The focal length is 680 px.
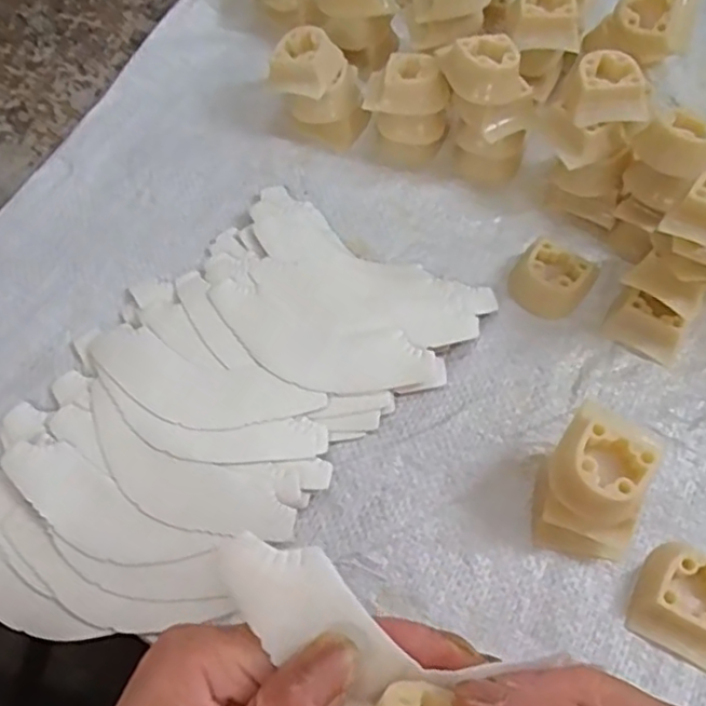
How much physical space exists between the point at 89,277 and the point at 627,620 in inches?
12.13

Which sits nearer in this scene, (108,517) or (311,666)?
(311,666)

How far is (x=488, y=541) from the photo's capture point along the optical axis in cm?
30.3

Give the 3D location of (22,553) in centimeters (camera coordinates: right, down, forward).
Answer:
(-14.2, 8.6, 29.1)

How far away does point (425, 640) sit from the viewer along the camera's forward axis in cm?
17.5

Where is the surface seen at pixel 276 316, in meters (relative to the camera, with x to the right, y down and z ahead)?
(-0.038, -0.018, 0.338)

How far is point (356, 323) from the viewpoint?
33.7cm

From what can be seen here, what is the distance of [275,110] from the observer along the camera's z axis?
0.413 metres

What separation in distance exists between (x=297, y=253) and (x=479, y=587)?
190 millimetres

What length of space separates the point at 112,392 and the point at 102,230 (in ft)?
0.340

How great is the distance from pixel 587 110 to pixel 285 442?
0.227 metres

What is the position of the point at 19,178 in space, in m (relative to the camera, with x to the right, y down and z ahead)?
(-0.192, -0.101, 0.391)

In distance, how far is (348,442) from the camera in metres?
0.321

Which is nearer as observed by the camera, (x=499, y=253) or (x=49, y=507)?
(x=49, y=507)

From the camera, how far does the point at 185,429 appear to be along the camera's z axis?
1.010 feet

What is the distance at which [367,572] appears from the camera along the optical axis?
0.293 metres

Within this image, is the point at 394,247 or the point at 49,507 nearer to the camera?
the point at 49,507

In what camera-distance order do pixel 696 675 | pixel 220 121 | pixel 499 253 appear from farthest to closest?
pixel 220 121 > pixel 499 253 > pixel 696 675

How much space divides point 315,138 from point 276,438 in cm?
19.2

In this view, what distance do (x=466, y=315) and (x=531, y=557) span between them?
4.68 inches

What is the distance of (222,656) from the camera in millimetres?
178

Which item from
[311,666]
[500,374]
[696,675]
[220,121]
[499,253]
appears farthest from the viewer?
[220,121]

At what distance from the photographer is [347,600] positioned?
172 mm
